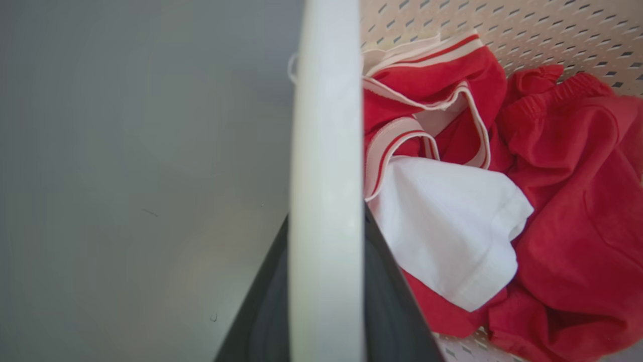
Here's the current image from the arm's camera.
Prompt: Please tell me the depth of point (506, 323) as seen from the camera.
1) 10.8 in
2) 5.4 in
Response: 2

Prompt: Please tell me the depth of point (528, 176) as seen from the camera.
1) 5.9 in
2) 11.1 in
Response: 1

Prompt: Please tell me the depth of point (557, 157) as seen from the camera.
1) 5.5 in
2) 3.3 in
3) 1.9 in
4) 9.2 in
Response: 1

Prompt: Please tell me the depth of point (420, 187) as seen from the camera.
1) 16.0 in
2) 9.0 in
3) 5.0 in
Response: 3

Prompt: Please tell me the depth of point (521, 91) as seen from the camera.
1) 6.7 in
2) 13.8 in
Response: 1

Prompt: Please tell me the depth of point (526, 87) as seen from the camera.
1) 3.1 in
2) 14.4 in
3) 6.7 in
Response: 3

